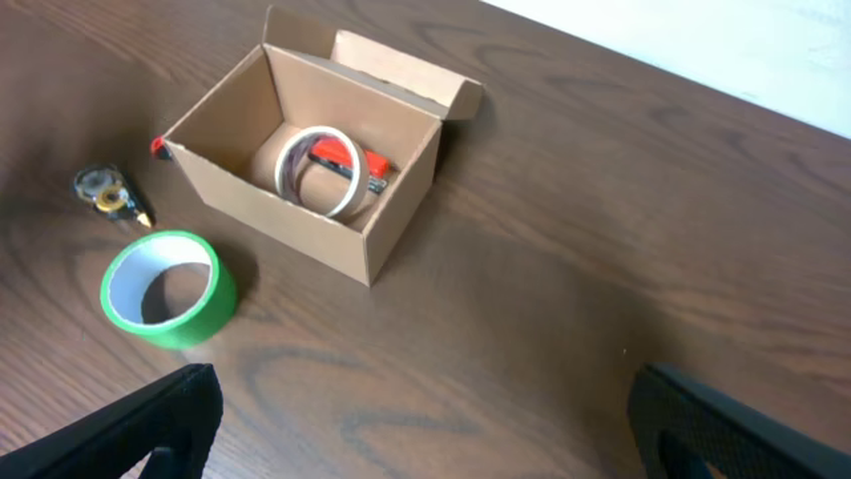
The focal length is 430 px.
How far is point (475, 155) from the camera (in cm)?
48.5
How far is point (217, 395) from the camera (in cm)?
9.7
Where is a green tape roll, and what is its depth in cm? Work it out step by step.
Location: (164, 250)
Edge pixels: (133, 243), (200, 341)
Apparent size = sqrt((200 - 133)^2 + (341 - 243)^2) = 119 px
True size ≈ 9.9 cm
Depth = focal length * true size / apparent size = 430 * 9.9 / 119 = 35.8 cm
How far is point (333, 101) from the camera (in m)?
0.425
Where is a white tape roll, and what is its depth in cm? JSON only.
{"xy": [306, 139], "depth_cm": 41.5}
